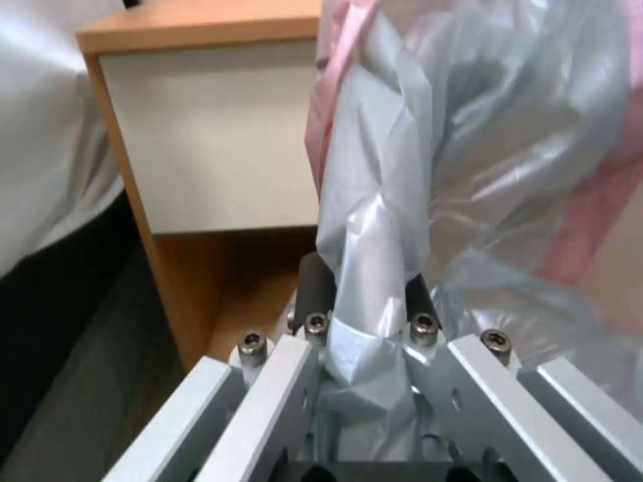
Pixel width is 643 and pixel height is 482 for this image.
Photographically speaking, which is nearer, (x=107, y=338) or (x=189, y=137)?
(x=189, y=137)

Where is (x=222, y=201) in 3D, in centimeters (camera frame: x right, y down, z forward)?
(-10.7, -3.1, 35.3)

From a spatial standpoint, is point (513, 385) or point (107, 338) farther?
point (107, 338)

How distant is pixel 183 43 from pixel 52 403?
35.2 centimetres

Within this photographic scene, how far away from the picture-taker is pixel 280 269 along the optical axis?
0.659 m

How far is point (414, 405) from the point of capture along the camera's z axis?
95 millimetres

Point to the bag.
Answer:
(469, 147)

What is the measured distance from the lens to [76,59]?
1.179ft

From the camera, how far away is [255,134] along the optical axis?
320 millimetres

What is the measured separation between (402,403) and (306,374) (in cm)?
2.9

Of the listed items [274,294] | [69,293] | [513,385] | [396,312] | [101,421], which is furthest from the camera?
[274,294]

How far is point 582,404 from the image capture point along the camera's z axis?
0.071 metres

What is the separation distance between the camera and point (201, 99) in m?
0.305

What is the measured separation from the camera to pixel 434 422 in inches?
3.68

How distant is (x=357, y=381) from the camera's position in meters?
0.093

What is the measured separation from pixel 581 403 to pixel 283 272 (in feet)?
1.959

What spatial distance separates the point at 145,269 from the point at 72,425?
23.1 cm

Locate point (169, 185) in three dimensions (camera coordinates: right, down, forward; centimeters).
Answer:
(-16.1, -4.3, 34.6)
